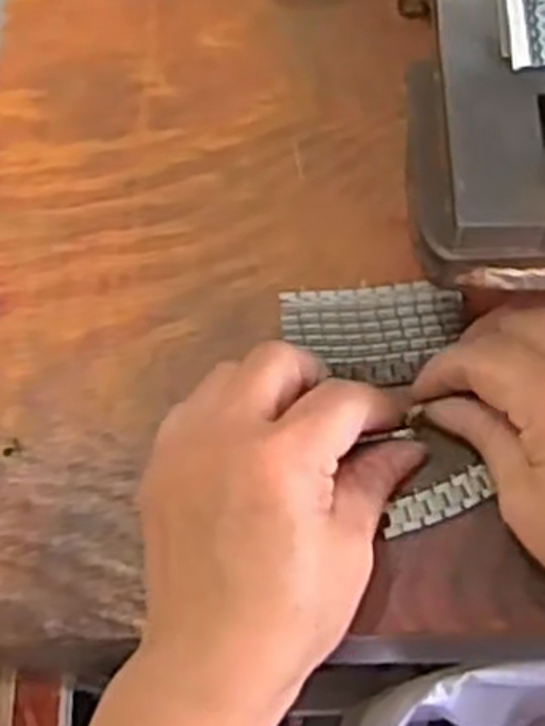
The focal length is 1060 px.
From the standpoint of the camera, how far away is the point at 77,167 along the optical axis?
43.2cm

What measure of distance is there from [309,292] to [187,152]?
0.269 feet

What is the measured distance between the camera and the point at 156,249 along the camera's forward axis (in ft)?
1.378

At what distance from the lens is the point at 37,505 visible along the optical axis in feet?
1.254

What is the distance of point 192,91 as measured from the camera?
44.6 cm

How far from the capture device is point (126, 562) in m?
0.379

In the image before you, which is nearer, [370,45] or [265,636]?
[265,636]

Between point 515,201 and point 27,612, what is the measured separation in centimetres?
21.4

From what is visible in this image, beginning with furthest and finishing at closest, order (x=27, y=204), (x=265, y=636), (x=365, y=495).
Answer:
(x=27, y=204) > (x=365, y=495) > (x=265, y=636)

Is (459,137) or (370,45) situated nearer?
(459,137)

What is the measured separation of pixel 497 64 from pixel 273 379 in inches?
4.89

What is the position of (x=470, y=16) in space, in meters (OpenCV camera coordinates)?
(0.063, -0.110, 0.328)

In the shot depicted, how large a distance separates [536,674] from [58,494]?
0.481 meters

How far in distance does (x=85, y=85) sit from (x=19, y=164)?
46 mm

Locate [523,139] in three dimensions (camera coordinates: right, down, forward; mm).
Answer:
(76, -68, 316)

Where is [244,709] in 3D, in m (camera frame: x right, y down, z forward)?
(-0.008, 0.100, 0.313)

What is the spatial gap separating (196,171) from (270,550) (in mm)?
178

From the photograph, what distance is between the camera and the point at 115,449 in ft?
1.281

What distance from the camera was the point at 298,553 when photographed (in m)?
0.319

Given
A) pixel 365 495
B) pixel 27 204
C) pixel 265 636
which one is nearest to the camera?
pixel 265 636

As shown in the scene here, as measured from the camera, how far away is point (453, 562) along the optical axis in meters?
0.369

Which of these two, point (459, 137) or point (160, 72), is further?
point (160, 72)

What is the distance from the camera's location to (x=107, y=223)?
1.391 feet
